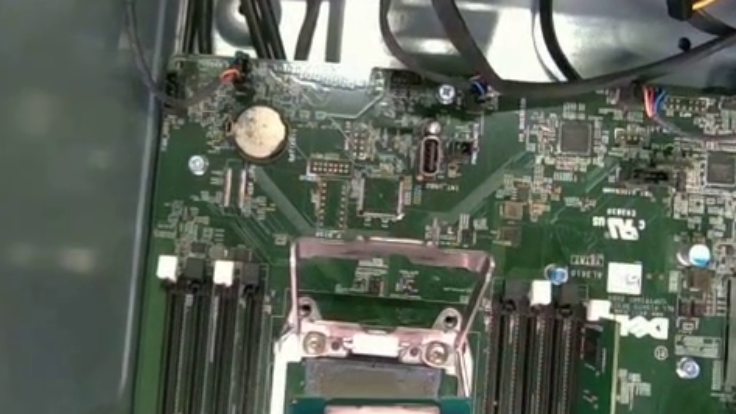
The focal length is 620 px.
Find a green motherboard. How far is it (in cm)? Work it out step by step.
Location: (590, 207)
Endpoints: (144, 297), (730, 307)
Size in the image = √((730 - 144)² + (307 - 297)²) = 586 px
Real size ≈ 22.6 cm
Depth = focal length · real size / size in the image = 620 · 22.6 / 586 = 23.9 cm
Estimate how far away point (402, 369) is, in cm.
23.2
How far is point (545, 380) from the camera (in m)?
0.23
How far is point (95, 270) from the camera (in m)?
0.20
